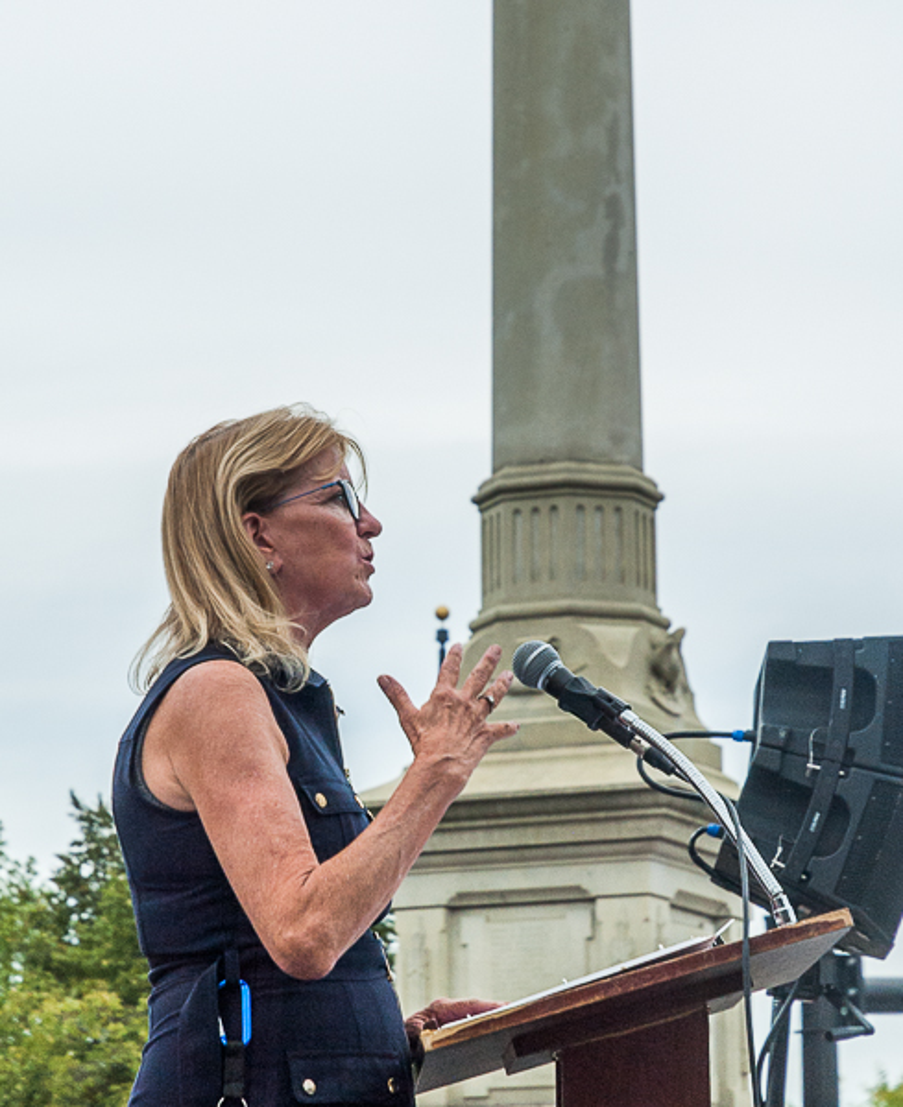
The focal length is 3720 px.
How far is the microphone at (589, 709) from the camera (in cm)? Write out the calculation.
Edges: (515, 651), (676, 771)
True size parallel to the image plane ≈ 34.5 cm
Apparent size = √((676 - 515)² + (771 - 651)²) = 201 px
Distance from the camera = focal length × true size / apparent size = 3720 × 34.5 / 201 = 638.5 cm
